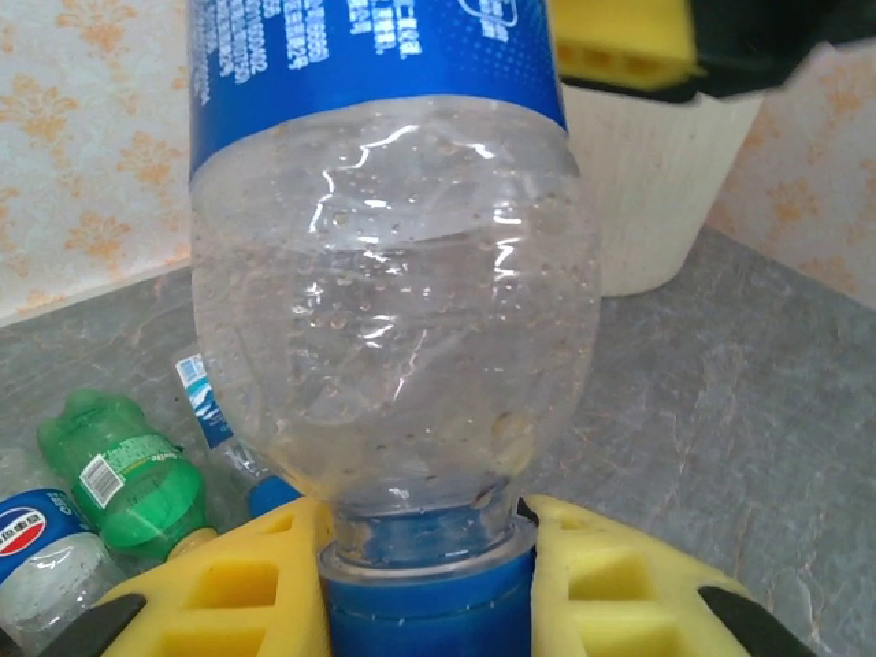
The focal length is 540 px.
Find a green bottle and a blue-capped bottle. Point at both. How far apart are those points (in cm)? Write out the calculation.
Green bottle: pixel (138, 492), depth ≈ 30.2 cm
Blue-capped bottle: pixel (397, 286), depth ≈ 6.3 cm
Offset across the image ≈ 18.8 cm
Depth offset = 30.2 - 6.3 = 23.9 cm
Total distance = √(offset across the image² + depth offset²) = √(18.8² + 23.9²) = 30.4 cm
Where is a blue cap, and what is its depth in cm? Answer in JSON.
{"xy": [268, 493], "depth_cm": 31.7}
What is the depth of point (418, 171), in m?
0.06
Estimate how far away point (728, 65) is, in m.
0.13
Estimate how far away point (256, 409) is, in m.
0.07
